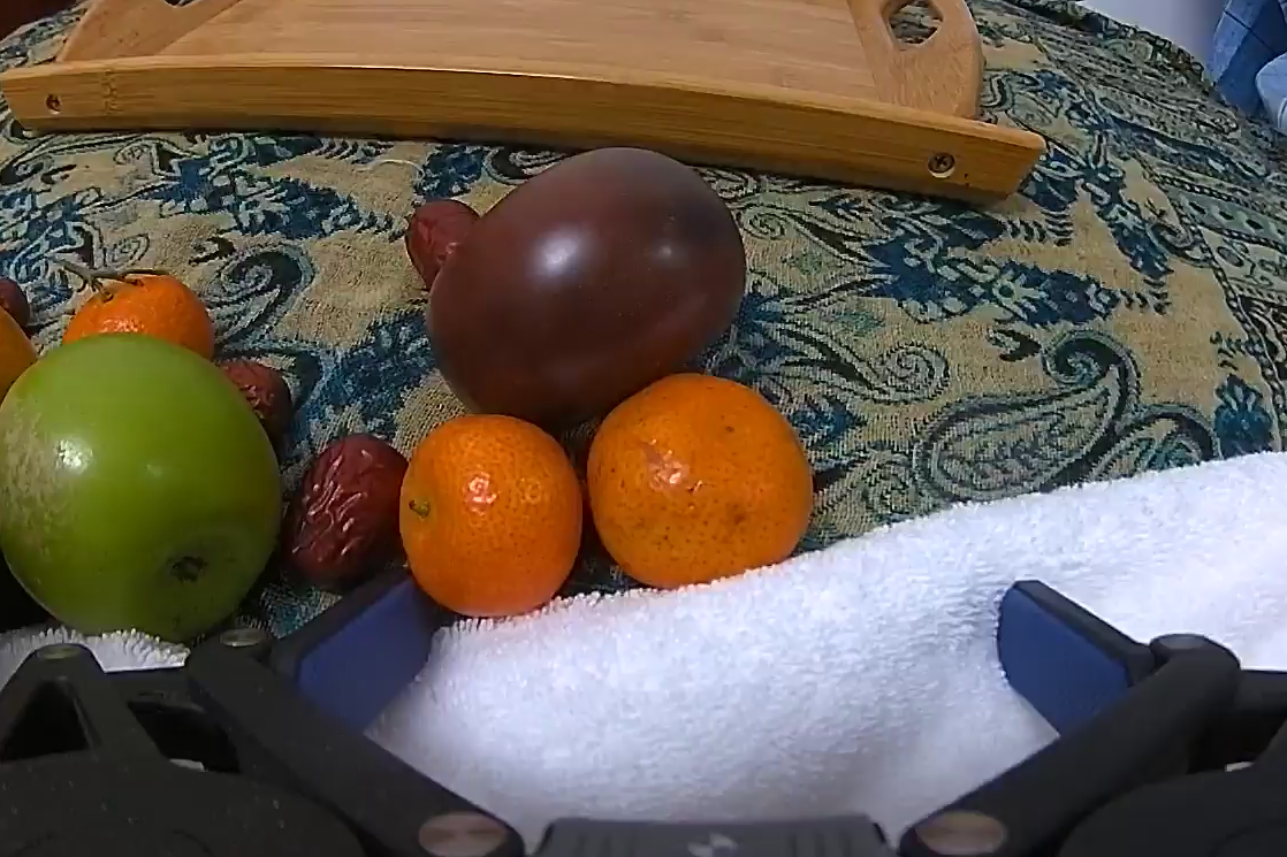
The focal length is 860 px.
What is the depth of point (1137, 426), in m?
0.201
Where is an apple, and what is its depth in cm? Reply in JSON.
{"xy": [134, 472], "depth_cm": 11.4}
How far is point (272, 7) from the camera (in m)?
0.335
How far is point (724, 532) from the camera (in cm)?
14.4
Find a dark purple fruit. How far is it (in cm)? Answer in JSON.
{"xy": [607, 269], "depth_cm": 14.8}
